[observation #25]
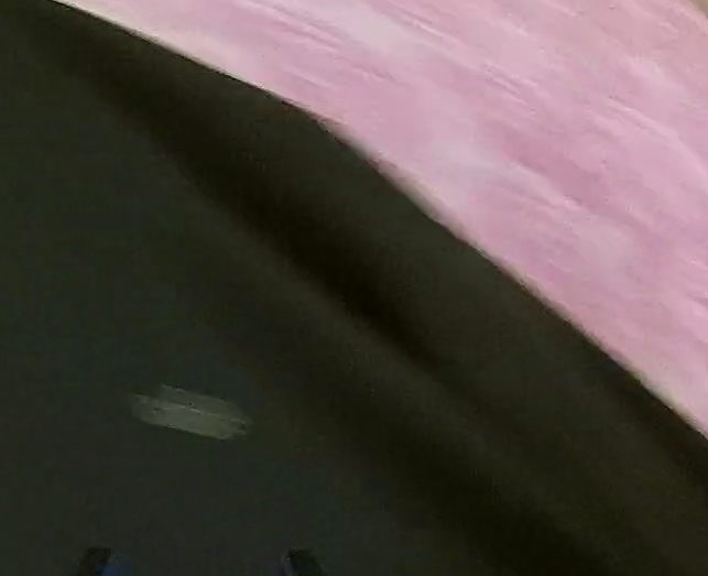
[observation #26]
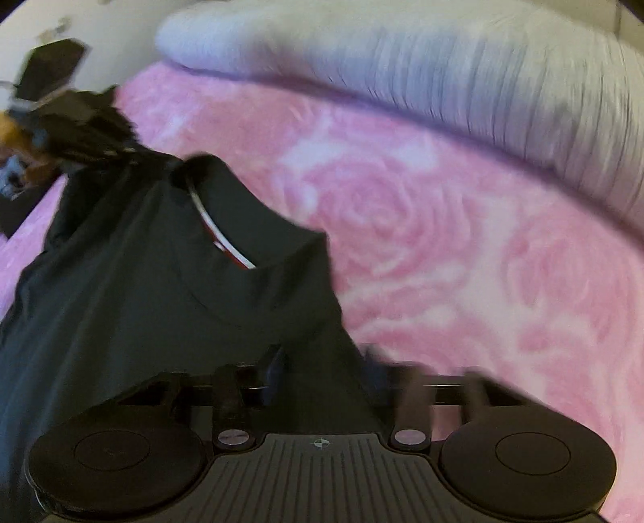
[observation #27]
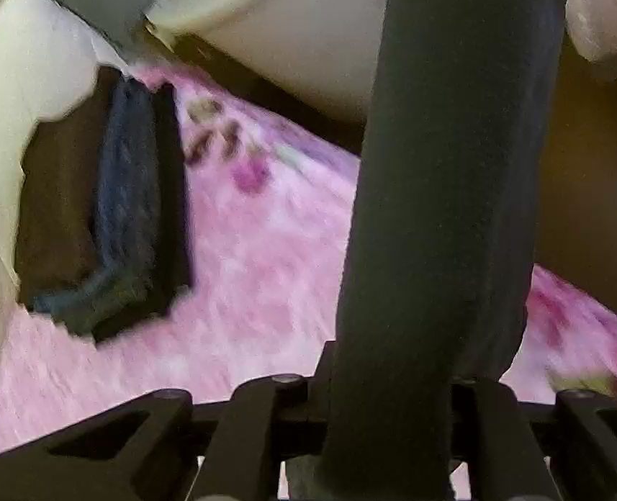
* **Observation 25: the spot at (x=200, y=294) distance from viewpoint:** 10 in
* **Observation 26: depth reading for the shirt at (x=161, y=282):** 8 in
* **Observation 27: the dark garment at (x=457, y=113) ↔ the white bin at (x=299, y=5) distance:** 32 in
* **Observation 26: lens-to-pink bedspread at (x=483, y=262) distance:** 7 in
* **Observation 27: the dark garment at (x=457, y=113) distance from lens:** 4 in
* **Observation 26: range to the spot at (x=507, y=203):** 8 in
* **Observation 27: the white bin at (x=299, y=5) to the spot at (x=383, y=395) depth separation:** 28 in
